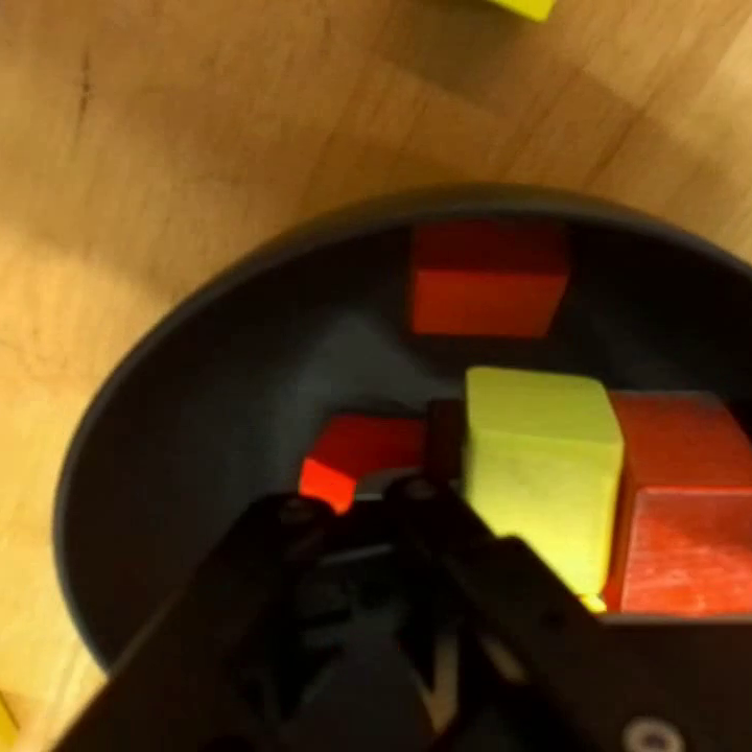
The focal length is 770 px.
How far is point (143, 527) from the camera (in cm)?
18.5
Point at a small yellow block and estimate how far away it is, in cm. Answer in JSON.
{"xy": [541, 473], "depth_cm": 14.1}
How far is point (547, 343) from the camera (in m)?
0.21
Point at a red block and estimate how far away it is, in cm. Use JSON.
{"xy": [490, 264], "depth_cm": 17.3}
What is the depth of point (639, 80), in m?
0.17
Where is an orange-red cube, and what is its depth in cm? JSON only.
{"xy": [369, 445], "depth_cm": 20.0}
